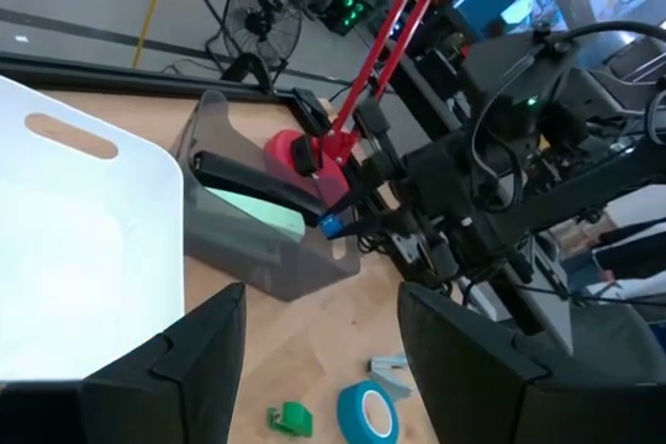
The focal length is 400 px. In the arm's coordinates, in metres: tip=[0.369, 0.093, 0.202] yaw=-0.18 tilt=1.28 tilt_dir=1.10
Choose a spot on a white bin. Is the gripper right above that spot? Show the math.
White bin: pixel (32, 247)
Spot straight below the gripper: below the image
Offset right in the image: about -0.060 m
Offset up in the image: about 0.120 m
Image right, in the arm's axes = (cos(yaw), sin(yaw)) = (cos(-0.18), sin(-0.18)) = (0.984, -0.179)
Image up, in the arm's axes = (-sin(yaw), cos(yaw)) = (0.179, 0.984)
Move = offset right * image right + offset up * image up = -0.060 * (0.984, -0.179) + 0.120 * (0.179, 0.984) = (-0.038, 0.129) m
Target = tip + move = (0.369, 0.093) + (-0.038, 0.129) = (0.331, 0.222) m
Length of the move = sqrt((-0.038)^2 + 0.129^2) = 0.134 m
Lined up (within 0.02 m)? 0.134 >= 0.02, so no
